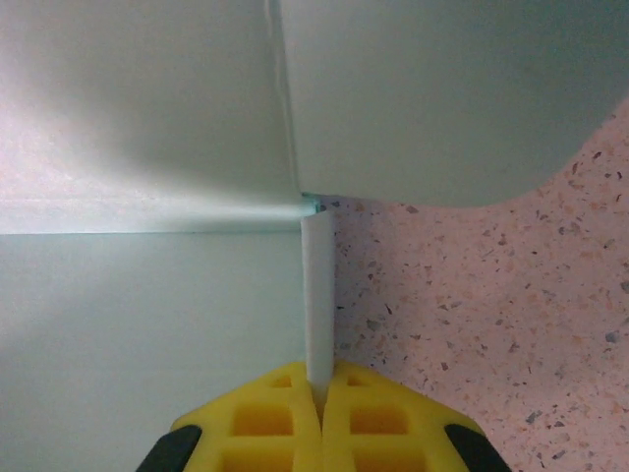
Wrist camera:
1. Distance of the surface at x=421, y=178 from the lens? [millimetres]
121 millimetres
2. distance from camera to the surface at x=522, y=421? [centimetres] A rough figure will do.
13 centimetres
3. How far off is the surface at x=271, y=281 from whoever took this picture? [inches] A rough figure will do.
5 inches
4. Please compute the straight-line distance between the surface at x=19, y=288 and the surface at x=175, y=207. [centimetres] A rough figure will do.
6 centimetres
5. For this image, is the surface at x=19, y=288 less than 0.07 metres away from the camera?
no
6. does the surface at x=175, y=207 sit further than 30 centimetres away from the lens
no
